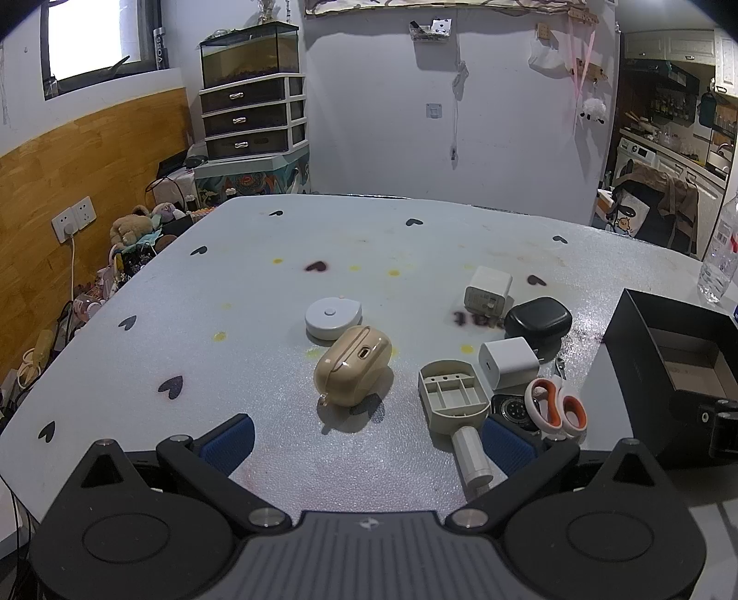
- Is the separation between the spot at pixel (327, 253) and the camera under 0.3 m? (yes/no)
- No.
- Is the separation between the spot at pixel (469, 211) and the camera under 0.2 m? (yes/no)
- No.
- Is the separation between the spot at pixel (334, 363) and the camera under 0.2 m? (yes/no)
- No.
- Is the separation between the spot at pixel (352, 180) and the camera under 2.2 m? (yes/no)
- Yes.
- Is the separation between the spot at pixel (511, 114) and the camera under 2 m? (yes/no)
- Yes.
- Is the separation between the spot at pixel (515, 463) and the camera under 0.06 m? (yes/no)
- No.
